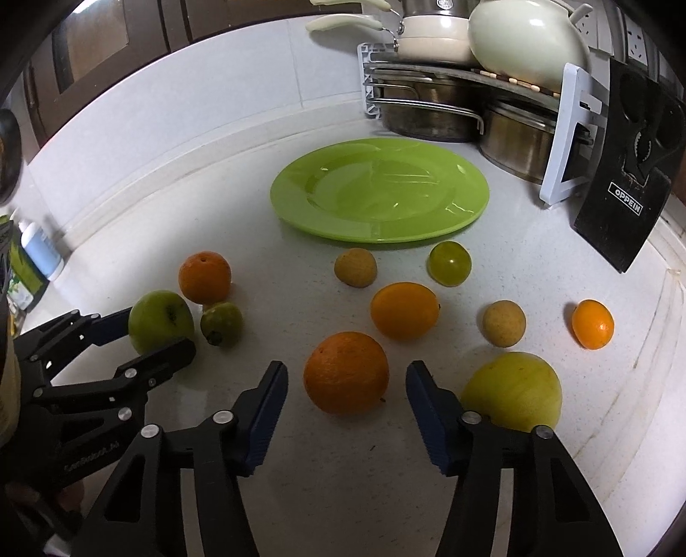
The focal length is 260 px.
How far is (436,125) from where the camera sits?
0.33 metres

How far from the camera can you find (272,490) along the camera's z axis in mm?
105

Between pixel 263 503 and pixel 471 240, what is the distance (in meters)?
0.24

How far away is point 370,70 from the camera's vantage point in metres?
0.36

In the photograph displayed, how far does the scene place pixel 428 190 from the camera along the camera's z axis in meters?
0.24

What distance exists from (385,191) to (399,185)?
20 mm

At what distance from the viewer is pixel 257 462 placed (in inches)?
2.63

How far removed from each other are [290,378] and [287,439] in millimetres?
36

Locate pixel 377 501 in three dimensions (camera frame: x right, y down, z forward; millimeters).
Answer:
(15, 99, 98)

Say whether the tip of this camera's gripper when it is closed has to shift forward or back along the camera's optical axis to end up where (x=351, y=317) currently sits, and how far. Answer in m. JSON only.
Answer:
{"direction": "forward", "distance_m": 0.038}

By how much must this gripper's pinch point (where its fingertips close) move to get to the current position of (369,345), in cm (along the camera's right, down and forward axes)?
(0.9, -1.4, -1.2)

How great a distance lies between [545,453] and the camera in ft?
0.16

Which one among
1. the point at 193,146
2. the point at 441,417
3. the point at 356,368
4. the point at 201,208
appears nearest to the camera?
the point at 441,417

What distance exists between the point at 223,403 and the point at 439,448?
125 millimetres

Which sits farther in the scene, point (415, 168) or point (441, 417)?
point (415, 168)

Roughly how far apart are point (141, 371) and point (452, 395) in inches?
5.75

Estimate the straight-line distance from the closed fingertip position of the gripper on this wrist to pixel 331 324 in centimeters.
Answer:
4.2

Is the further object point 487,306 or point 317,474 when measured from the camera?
point 487,306

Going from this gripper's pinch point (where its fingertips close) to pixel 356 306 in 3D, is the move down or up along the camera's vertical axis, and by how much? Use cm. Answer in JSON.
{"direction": "up", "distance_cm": 2.9}

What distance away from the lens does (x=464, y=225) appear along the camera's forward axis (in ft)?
0.61

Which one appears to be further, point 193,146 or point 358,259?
point 193,146

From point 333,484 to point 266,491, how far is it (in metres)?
0.04

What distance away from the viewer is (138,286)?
0.21 m

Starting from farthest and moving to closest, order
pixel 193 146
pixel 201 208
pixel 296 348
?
pixel 193 146 > pixel 201 208 > pixel 296 348

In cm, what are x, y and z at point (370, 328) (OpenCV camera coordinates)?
(1.5, 2.0, 16.0)

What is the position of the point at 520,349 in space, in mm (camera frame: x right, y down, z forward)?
(108, 34, 137)

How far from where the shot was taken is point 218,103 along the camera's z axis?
1.107ft
